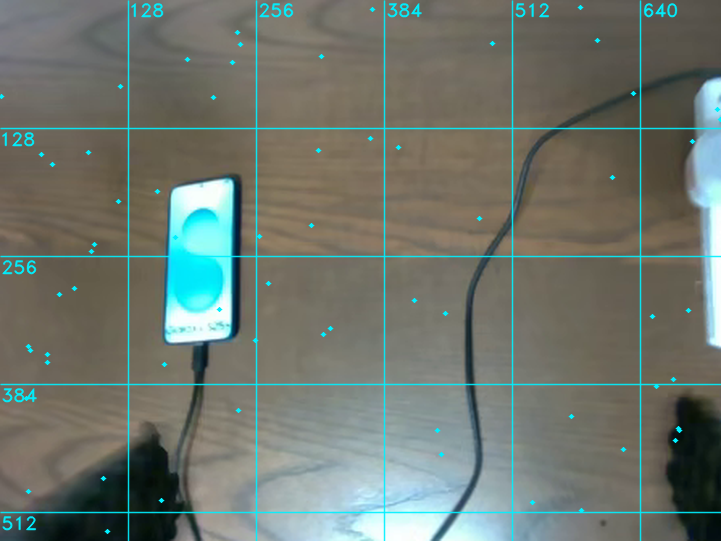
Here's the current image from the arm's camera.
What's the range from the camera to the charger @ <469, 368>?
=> Roughly 41.7 cm from the viewpoint.
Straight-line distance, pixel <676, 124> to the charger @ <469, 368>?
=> 26.1 cm
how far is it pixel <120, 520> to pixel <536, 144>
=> My estimate is 42.9 cm.
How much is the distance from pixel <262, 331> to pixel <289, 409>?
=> That's roughly 7.4 cm.
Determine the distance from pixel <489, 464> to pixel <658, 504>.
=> Close to 12.3 cm.
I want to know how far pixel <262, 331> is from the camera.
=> About 48.4 cm.
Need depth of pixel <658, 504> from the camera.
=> It's 35.6 cm away.
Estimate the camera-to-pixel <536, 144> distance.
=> The camera is 43.8 cm from pixel <536, 144>.
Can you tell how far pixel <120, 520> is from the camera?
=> About 8.0 cm from the camera.
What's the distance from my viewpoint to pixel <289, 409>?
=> Pixel <289, 409> sits about 46.0 cm away.
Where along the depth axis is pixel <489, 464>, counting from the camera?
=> It's roughly 39.9 cm from the lens.
